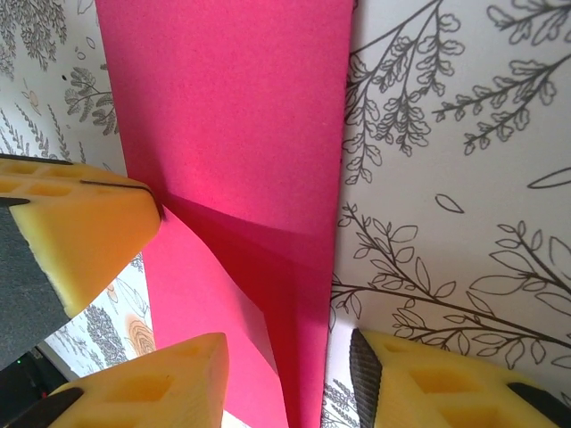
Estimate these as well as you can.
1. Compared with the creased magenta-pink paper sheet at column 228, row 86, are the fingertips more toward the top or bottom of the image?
bottom
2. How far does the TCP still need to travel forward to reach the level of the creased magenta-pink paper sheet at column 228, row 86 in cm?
2.6
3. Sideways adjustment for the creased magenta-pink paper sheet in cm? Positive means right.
-1.6
